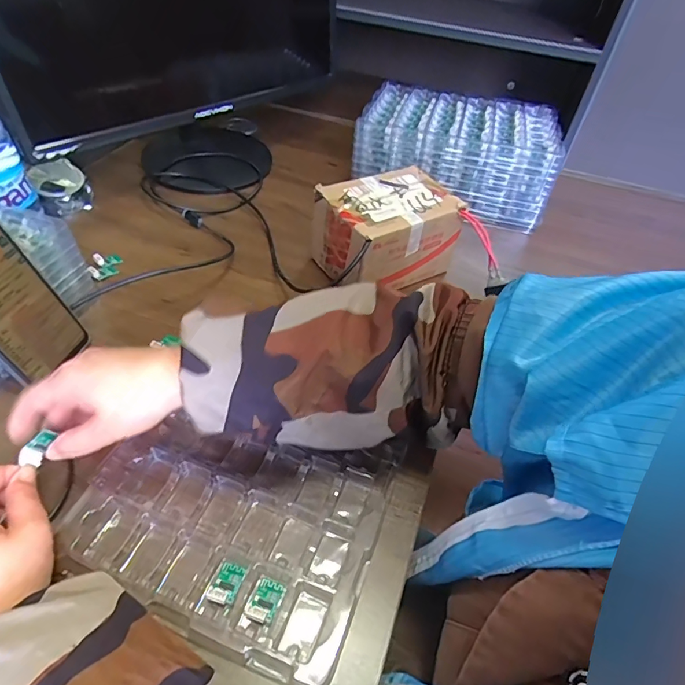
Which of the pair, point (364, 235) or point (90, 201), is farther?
point (90, 201)

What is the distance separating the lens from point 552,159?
59.2cm

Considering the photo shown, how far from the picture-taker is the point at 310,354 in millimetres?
306

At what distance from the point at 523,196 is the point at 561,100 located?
37.4cm

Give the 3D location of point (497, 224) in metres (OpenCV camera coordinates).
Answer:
(0.226, -0.172, 0.663)

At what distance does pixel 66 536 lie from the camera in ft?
1.056

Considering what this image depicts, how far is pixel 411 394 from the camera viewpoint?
34.6 cm

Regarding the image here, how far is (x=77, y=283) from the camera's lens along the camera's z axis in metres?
0.473

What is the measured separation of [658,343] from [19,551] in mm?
365

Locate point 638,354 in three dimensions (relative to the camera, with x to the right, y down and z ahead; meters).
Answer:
(0.145, 0.006, 0.223)

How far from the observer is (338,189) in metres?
0.504

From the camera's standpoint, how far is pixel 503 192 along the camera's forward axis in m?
0.635

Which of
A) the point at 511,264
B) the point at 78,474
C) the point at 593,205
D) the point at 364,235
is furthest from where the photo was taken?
the point at 593,205

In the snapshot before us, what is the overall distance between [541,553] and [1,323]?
41.5cm

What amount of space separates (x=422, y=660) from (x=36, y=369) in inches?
15.18

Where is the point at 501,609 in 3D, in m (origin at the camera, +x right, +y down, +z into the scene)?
(0.076, 0.128, 0.218)

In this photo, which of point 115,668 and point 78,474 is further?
point 78,474

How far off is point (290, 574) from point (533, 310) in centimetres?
23.2

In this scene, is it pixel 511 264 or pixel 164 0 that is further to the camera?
pixel 164 0

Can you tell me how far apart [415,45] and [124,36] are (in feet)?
3.308

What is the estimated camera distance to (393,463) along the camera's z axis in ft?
1.270

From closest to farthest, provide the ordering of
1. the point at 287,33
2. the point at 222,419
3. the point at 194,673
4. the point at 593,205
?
the point at 194,673 → the point at 222,419 → the point at 593,205 → the point at 287,33

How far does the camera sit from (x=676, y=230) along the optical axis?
687mm
